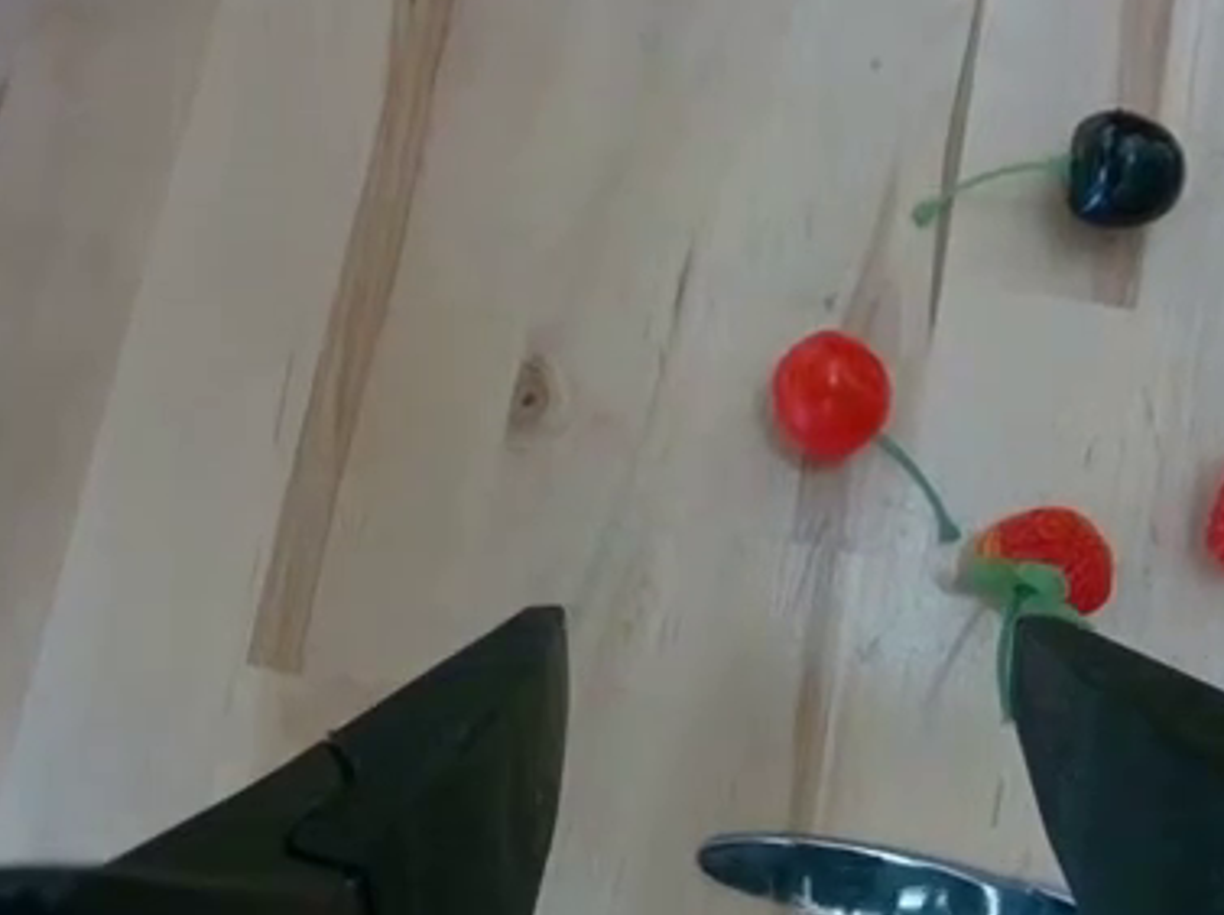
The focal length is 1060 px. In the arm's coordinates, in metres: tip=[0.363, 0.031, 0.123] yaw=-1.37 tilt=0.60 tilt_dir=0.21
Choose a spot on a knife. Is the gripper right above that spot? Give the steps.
Knife: pixel (900, 900)
Going straight down, the gripper lands at: (752, 696)
Error right in the image ≈ 0.029 m
Error up in the image ≈ -0.040 m
Image right, in the arm's axes = (cos(yaw), sin(yaw)) = (cos(-1.37), sin(-1.37)) = (0.199, -0.980)
Image up, in the arm's axes = (-sin(yaw), cos(yaw)) = (0.980, 0.199)
Move = error right × image right + error up × image up = 0.029 × (0.199, -0.980) + (-0.040) × (0.980, 0.199) = (-0.033, -0.036) m
New position = tip + move = (0.363, 0.031) + (-0.033, -0.036) = (0.330, -0.005) m
Length of the move = √((-0.033)² + (-0.036)²) = 0.049 m
Lined up (within 0.02 m)? 0.049 ≥ 0.02, so no
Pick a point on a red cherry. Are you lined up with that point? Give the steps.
Red cherry: pixel (832, 394)
Going straight down, the gripper lands at: (752, 696)
Error right in the image ≈ 0.016 m
Error up in the image ≈ 0.058 m
Image right, in the arm's axes = (cos(yaw), sin(yaw)) = (cos(-1.37), sin(-1.37)) = (0.199, -0.980)
Image up, in the arm's axes = (-sin(yaw), cos(yaw)) = (0.980, 0.199)
Move = error right × image right + error up × image up = 0.016 × (0.199, -0.980) + 0.058 × (0.980, 0.199) = (0.060, -0.004) m
New position = tip + move = (0.363, 0.031) + (0.060, -0.004) = (0.423, 0.027) m
Length of the move = √(0.060² + (-0.004)²) = 0.060 m
Lined up (within 0.02 m)? 0.060 ≥ 0.02, so no
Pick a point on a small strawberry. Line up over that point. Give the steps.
Small strawberry: pixel (1050, 549)
Going straight down, the gripper lands at: (752, 696)
Error right in the image ≈ 0.059 m
Error up in the image ≈ 0.028 m
Image right, in the arm's axes = (cos(yaw), sin(yaw)) = (cos(-1.37), sin(-1.37)) = (0.199, -0.980)
Image up, in the arm's axes = (-sin(yaw), cos(yaw)) = (0.980, 0.199)
Move = error right × image right + error up × image up = 0.059 × (0.199, -0.980) + 0.028 × (0.980, 0.199) = (0.039, -0.052) m
New position = tip + move = (0.363, 0.031) + (0.039, -0.052) = (0.402, -0.021) m
Length of the move = √(0.039² + (-0.052)²) = 0.065 m
Lined up before the move (within 0.02 m)? 0.065 ≥ 0.02, so no
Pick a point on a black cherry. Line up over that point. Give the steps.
Black cherry: pixel (1124, 170)
Going straight down, the gripper lands at: (752, 696)
Error right in the image ≈ 0.078 m
Error up in the image ≈ 0.106 m
Image right, in the arm's axes = (cos(yaw), sin(yaw)) = (cos(-1.37), sin(-1.37)) = (0.199, -0.980)
Image up, in the arm's axes = (-sin(yaw), cos(yaw)) = (0.980, 0.199)
Move = error right × image right + error up × image up = 0.078 × (0.199, -0.980) + 0.106 × (0.980, 0.199) = (0.119, -0.055) m
New position = tip + move = (0.363, 0.031) + (0.119, -0.055) = (0.482, -0.024) m
Length of the move = √(0.119² + (-0.055)²) = 0.131 m
Lined up before the move (within 0.02 m)? 0.131 ≥ 0.02, so no
